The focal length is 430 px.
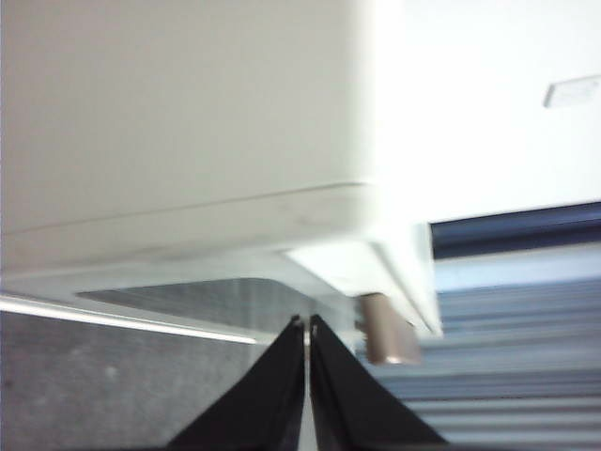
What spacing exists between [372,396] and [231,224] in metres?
0.05

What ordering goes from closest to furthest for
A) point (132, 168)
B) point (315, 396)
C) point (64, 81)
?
point (315, 396), point (132, 168), point (64, 81)

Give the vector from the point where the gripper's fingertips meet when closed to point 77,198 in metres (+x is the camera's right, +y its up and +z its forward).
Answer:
(-0.068, 0.038, 0.002)

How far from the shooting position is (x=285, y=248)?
0.10 metres

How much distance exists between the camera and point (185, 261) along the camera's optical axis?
0.11 m

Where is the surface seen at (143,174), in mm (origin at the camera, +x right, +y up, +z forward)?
(-46, 14, 120)

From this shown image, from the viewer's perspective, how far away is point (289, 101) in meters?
0.11

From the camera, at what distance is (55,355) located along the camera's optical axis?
0.804 ft

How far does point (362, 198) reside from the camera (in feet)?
0.32

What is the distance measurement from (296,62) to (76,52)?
0.282 feet

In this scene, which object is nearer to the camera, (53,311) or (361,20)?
(361,20)

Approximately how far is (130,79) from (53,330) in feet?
0.59

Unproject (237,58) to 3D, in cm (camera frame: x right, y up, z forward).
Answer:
(-2.0, 4.7, 12.1)

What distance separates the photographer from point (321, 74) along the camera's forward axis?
0.11 m

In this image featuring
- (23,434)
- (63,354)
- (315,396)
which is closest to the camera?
(315,396)

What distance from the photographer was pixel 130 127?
0.417ft

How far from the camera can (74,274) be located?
0.408 ft

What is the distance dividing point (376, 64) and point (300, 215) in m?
0.04

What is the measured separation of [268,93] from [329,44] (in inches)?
0.80

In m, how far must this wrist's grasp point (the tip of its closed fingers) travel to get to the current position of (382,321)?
0.05

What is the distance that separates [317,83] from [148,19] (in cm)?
7.0

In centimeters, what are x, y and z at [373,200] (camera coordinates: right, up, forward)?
(1.5, 0.6, 9.9)

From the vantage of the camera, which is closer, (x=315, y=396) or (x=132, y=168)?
(x=315, y=396)

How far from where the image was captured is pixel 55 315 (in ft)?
0.79

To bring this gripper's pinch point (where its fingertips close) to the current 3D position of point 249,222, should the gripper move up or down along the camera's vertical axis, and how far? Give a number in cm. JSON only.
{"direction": "up", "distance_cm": 3.1}

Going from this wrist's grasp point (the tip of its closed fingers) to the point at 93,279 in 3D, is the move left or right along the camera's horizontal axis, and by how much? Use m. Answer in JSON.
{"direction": "left", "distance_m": 0.067}

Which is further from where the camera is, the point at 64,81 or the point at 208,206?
the point at 64,81
